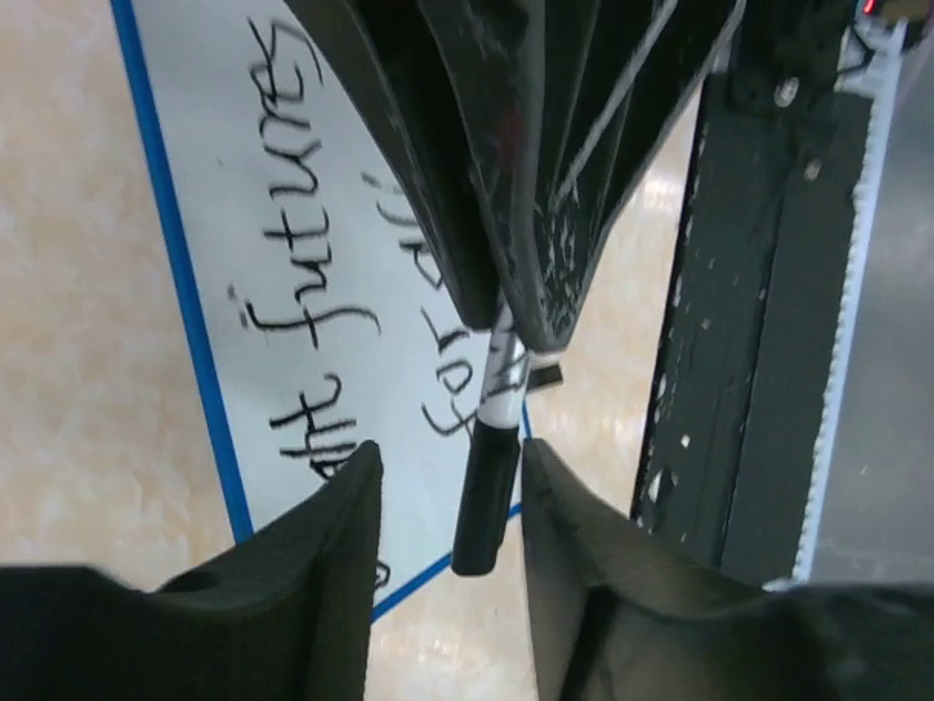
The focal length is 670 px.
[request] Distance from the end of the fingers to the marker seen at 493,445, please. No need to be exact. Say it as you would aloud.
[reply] Twelve millimetres
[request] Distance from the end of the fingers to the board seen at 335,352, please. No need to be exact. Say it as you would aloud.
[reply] One hundred thirty-eight millimetres
